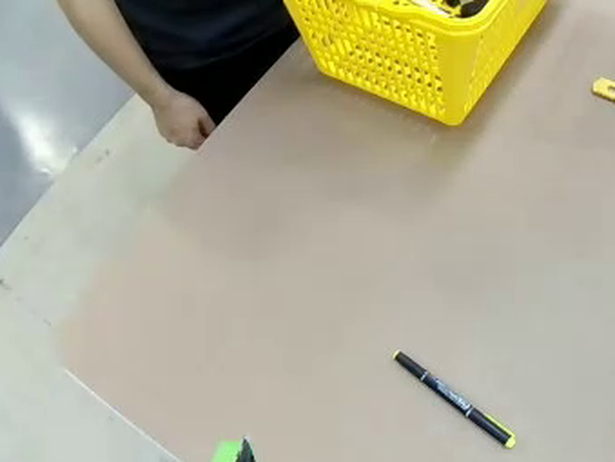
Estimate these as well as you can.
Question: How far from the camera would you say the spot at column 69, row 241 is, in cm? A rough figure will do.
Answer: I'd estimate 184 centimetres.

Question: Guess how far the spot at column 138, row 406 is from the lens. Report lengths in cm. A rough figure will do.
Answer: It's about 61 centimetres away.

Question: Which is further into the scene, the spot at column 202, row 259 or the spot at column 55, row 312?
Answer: Looks like the spot at column 55, row 312.

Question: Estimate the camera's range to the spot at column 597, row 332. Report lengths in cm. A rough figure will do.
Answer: Estimated at 56 centimetres.

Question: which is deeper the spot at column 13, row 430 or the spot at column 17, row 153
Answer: The spot at column 17, row 153 is more distant.

